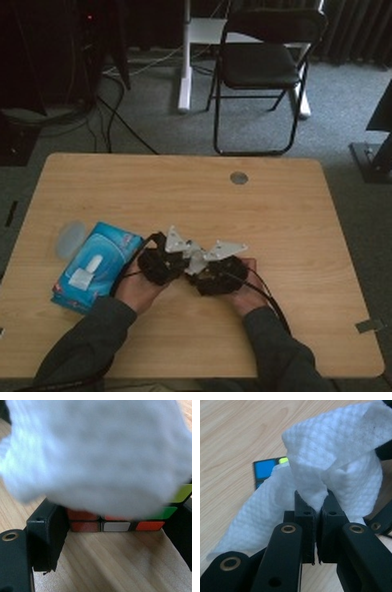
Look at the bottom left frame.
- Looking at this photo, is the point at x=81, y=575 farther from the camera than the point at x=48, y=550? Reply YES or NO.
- YES
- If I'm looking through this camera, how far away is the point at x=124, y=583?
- 93 mm
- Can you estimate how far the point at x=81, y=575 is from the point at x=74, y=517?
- 36 mm
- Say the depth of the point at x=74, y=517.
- 83 mm
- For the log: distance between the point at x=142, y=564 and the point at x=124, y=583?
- 15 mm
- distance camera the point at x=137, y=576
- 95 mm
